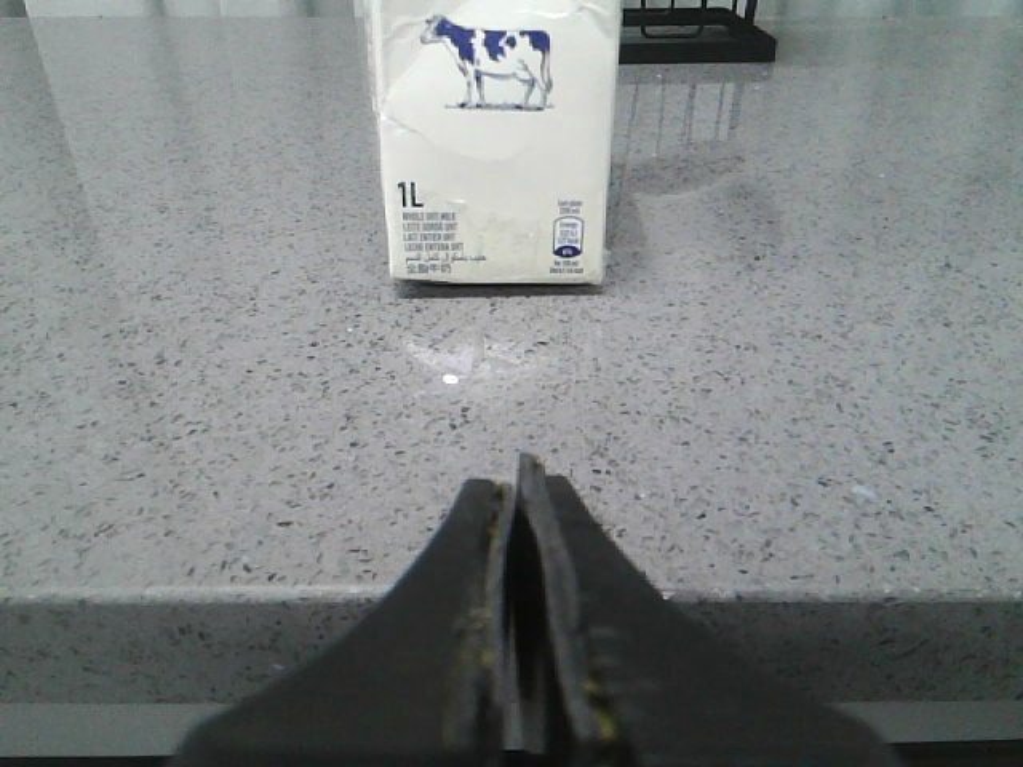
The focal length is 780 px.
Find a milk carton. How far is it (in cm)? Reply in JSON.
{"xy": [496, 88], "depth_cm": 24.0}
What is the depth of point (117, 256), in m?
0.30
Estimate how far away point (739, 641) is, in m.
0.17
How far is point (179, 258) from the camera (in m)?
0.30
